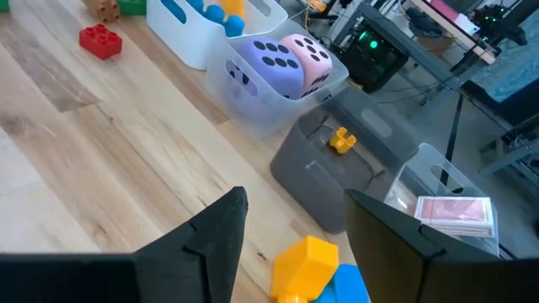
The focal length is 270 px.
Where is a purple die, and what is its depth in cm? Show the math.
Pixel: (268, 55)
Edges: (249, 38), (301, 88)
Span in pixels = sqrt((301 - 249)**2 + (88 - 38)**2) = 72 px
Real span ~ 8.9 cm
Distance = focal length * real span / span in pixels = 270 * 8.9 / 72 = 33.4 cm
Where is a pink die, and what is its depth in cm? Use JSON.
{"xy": [312, 54], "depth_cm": 40.3}
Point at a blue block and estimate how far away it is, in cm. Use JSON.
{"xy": [345, 289], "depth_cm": 25.7}
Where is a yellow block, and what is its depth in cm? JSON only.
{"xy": [306, 265], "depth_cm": 22.4}
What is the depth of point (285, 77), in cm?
33.2
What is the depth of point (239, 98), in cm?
34.6
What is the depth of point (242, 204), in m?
0.096
